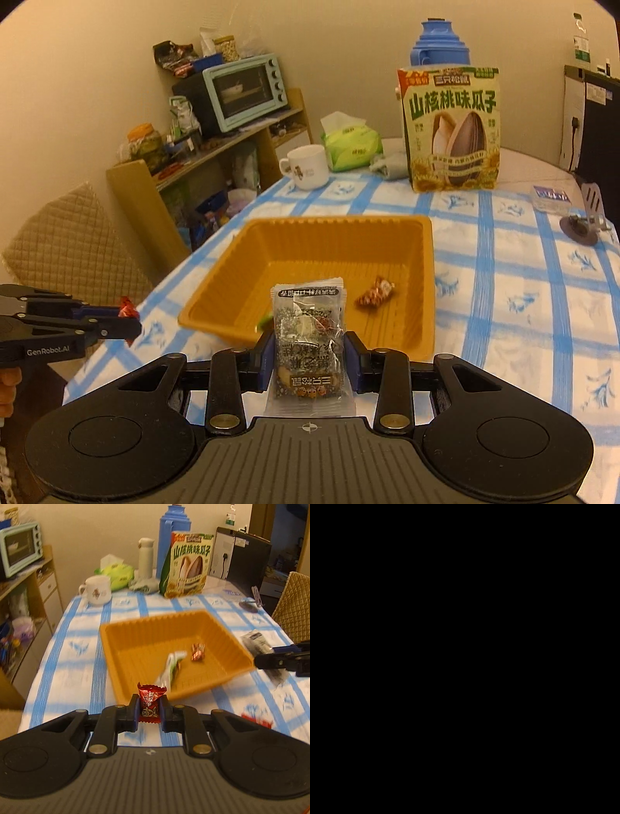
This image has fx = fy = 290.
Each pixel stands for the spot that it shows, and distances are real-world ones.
The distance separating the spot at pixel x=175, y=368 and the spot at pixel x=497, y=220 is roughly 517 mm.
Looking at the small brown-red candy at x=374, y=294 and the spot at pixel x=497, y=220, the one further back is the spot at pixel x=497, y=220.
Measured from the camera, the large sunflower-seed bag at x=451, y=131 is 438 mm away.
The camera sees the orange basket at x=426, y=271 at a depth of 288 mm.
Relative to the camera, the spot at pixel x=491, y=243 sits at a depth of 386 mm.
From the viewpoint of this photo, the spot at pixel x=320, y=67 is 1132 mm away.
